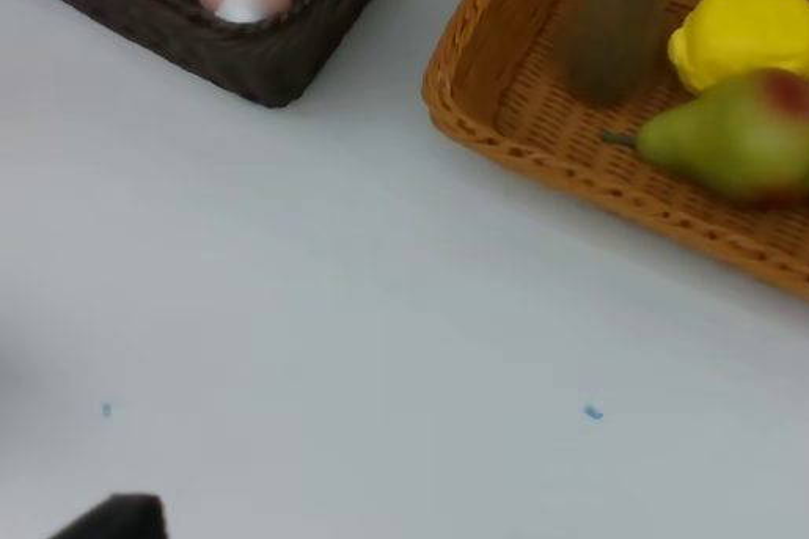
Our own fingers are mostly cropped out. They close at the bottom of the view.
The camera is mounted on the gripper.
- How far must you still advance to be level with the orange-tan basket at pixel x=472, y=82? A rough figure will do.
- Around 17 inches to go.
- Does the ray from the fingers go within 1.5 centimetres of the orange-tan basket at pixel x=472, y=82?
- no
